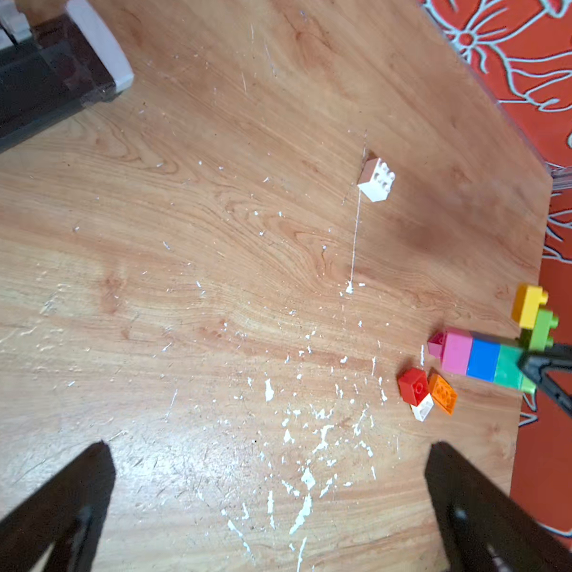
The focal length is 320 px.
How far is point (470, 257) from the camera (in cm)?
51.0
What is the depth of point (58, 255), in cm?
21.3
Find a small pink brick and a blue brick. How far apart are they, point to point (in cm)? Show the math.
Small pink brick: pixel (458, 340), depth ≈ 28.4 cm
Blue brick: pixel (484, 354), depth ≈ 27.7 cm
Gap across the image ≈ 2.0 cm
Depth gap = 28.4 - 27.7 = 0.7 cm
Total distance = √(gap across the image² + depth gap²) = √(2.0² + 0.7²) = 2.1 cm
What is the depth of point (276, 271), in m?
0.310
